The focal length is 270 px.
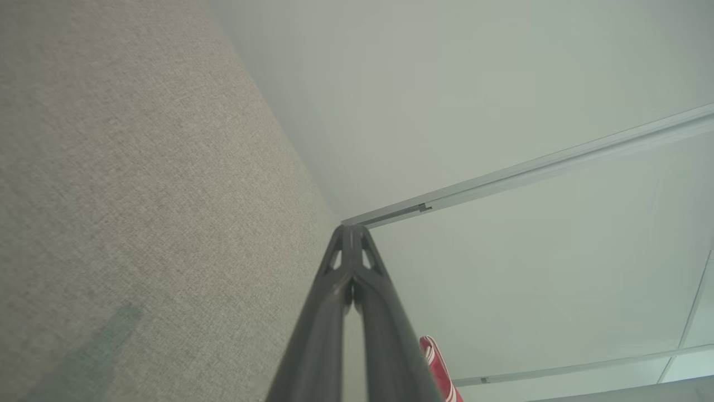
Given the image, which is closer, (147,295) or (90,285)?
(90,285)

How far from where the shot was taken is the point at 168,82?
0.203 m

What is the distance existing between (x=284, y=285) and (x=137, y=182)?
0.472 feet

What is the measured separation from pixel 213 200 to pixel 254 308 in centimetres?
8.8

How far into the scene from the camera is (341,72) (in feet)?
1.909

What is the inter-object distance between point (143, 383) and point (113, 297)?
0.046 metres

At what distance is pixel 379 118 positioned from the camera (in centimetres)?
62.7

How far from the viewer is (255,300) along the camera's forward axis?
21.5 centimetres

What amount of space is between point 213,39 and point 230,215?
189 millimetres

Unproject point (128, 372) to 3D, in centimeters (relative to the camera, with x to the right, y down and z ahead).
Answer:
(-11.2, 8.7, 13.0)

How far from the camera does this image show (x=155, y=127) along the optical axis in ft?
0.597

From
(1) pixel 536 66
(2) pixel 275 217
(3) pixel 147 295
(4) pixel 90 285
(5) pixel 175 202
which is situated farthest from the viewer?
(1) pixel 536 66

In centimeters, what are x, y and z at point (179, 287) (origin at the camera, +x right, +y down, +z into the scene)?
(-10.6, 5.6, 16.5)

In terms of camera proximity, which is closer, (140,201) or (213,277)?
(140,201)

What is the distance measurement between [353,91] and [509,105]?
0.331m

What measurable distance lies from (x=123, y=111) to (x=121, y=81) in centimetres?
2.3

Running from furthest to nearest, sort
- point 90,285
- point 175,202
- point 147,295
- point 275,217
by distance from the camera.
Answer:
point 275,217, point 175,202, point 147,295, point 90,285

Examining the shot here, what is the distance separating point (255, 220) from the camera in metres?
0.244

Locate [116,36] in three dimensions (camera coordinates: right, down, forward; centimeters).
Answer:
(-15.8, -10.6, 17.4)

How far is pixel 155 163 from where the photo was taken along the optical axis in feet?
0.570

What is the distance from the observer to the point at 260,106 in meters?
0.315

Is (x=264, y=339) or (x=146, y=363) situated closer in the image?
(x=146, y=363)

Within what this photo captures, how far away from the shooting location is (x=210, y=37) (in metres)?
0.269
